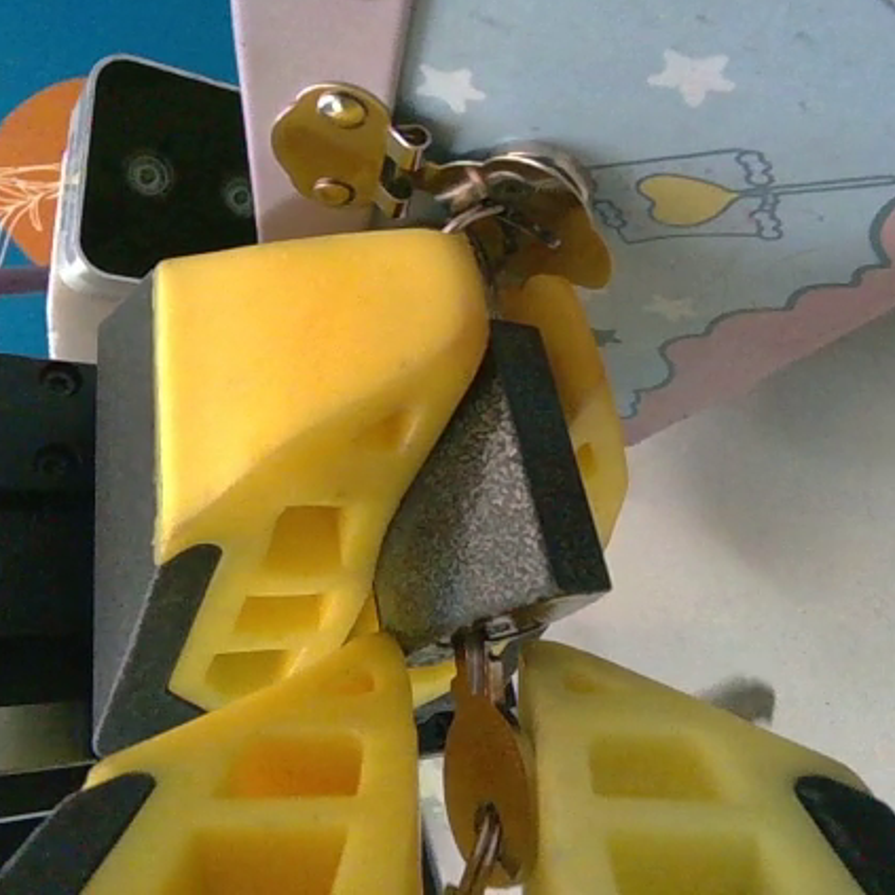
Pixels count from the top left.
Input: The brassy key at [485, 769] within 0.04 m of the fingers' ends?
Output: yes
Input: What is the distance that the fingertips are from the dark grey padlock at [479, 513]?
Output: The gap is 2.7 cm.
